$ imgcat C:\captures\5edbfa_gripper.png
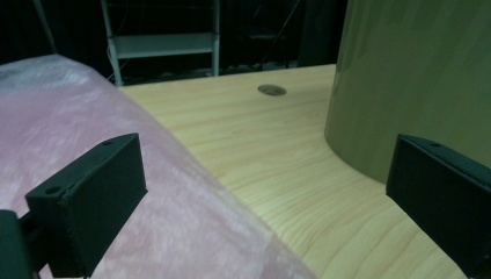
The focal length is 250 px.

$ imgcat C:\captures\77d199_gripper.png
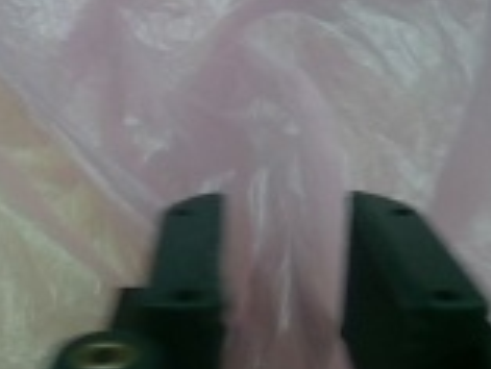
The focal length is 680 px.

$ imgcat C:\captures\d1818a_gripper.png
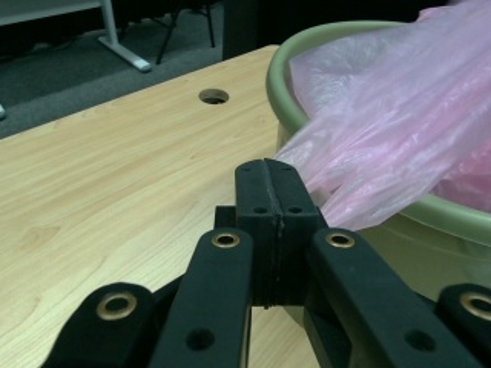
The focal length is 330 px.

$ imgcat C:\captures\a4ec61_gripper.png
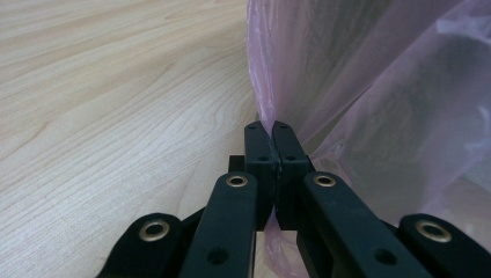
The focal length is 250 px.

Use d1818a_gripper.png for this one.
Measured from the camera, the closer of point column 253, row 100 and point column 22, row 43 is point column 253, row 100.
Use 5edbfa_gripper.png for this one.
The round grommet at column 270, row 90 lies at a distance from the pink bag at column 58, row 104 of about 30.5 cm.
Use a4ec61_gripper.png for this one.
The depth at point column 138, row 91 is 21.2 cm.
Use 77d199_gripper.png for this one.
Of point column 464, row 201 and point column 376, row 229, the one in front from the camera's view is point column 376, row 229.
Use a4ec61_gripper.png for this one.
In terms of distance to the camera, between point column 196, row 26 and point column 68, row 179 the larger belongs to point column 196, row 26.
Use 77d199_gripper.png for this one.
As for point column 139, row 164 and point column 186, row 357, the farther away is point column 139, row 164.
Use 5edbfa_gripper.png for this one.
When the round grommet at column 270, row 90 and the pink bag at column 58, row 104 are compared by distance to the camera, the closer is the pink bag.
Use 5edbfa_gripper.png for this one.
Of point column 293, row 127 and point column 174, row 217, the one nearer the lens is point column 174, row 217.
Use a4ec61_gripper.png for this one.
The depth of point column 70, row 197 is 15.4 cm.
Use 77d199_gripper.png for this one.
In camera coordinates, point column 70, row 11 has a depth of 16.5 cm.
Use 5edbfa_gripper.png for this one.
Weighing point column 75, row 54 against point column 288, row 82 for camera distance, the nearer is point column 288, row 82.
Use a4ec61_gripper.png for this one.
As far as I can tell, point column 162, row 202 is 16.5 cm from the camera.
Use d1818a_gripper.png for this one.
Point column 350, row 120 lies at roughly 13.8 cm from the camera.
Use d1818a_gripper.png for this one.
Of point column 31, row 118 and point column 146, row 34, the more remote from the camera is point column 146, row 34.
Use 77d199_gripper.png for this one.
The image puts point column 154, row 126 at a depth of 14.6 cm.
